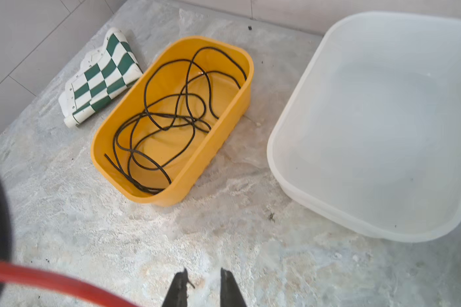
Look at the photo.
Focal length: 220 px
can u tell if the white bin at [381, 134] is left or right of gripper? From what I can see, right.
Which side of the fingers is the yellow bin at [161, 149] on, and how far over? Maybe 6.5 cm left.
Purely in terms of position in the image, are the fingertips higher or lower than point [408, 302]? The fingertips are higher in the image.
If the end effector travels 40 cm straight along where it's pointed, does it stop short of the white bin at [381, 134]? No.
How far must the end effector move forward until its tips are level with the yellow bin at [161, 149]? 26.6 cm forward.
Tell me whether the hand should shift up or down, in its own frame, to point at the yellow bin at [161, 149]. You'd move down.
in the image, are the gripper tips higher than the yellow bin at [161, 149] No.
